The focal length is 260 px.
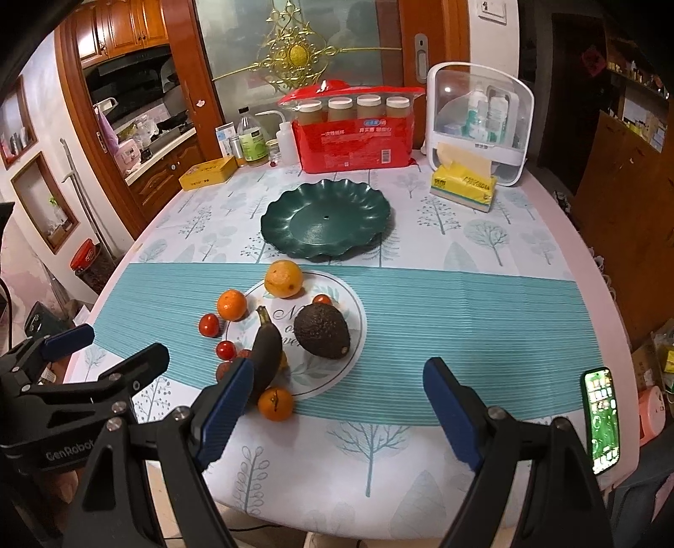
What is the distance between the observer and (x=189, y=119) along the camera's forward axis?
62.08 inches

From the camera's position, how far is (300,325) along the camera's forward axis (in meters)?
0.290

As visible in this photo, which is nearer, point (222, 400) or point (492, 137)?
point (222, 400)

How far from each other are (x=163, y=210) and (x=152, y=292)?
387mm

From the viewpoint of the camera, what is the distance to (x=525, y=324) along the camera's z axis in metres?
0.299

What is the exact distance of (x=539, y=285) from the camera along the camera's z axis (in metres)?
0.334

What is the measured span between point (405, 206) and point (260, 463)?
50.0cm

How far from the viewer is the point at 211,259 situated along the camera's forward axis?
45.5 centimetres

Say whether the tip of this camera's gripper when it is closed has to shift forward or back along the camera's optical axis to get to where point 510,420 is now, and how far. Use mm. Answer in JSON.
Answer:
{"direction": "back", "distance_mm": 61}

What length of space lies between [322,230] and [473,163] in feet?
1.192

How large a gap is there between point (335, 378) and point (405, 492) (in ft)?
0.524

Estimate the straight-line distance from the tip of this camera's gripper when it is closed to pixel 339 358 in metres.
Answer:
0.168

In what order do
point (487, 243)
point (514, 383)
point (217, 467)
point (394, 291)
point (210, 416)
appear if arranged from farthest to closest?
1. point (487, 243)
2. point (394, 291)
3. point (514, 383)
4. point (217, 467)
5. point (210, 416)

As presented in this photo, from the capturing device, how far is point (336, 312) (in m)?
0.296

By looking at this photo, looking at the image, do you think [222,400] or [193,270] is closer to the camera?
[222,400]

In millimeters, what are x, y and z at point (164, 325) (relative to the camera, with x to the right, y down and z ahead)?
(-299, 60, 368)

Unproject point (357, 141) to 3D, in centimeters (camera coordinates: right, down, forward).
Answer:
(4.6, -35.1, 53.7)

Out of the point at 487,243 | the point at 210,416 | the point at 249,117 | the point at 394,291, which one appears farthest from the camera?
the point at 249,117

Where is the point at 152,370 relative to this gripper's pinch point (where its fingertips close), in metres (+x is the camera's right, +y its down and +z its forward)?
(-0.104, 0.008, -0.019)

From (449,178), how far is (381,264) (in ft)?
0.851

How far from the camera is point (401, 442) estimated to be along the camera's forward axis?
237 mm

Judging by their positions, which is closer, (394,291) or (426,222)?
(394,291)

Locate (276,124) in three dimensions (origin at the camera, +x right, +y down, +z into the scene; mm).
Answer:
(-182, -491, 632)

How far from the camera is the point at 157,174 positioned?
1.249 m

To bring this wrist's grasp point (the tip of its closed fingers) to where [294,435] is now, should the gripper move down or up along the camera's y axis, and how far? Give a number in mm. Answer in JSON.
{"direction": "down", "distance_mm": 127}

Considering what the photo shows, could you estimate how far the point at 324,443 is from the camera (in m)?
0.246

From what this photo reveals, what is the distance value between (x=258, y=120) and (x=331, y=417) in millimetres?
789
